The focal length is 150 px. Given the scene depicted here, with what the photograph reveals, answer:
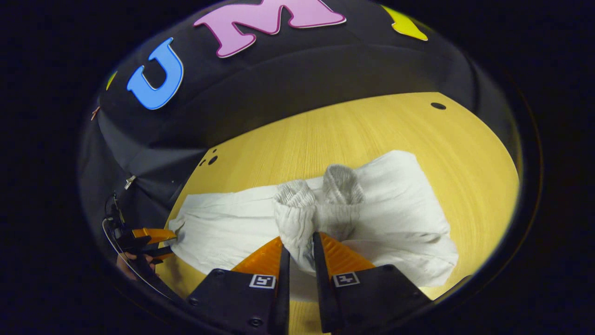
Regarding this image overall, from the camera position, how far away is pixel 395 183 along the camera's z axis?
8.00 inches

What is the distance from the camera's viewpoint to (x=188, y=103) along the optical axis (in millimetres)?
411

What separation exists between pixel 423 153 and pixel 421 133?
8.3 cm

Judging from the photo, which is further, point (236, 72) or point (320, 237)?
point (236, 72)

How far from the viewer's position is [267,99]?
476 millimetres

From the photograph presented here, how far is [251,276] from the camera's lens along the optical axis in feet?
0.201

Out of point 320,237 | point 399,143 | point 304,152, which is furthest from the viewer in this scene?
point 304,152

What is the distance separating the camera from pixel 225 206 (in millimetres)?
318

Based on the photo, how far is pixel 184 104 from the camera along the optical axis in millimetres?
407

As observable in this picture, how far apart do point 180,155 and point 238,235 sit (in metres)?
0.634

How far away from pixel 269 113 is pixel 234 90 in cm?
17.6

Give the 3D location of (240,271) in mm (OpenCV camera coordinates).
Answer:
(-36, 70, 67)

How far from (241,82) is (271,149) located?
28.8 cm

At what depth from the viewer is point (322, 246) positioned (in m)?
0.105

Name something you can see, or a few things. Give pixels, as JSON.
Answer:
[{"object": "thin cable", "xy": [121, 253]}]

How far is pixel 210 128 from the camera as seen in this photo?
54.8 centimetres

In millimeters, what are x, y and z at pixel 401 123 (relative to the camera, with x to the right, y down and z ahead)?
(281, -145, 315)

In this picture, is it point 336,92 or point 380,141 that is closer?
point 380,141
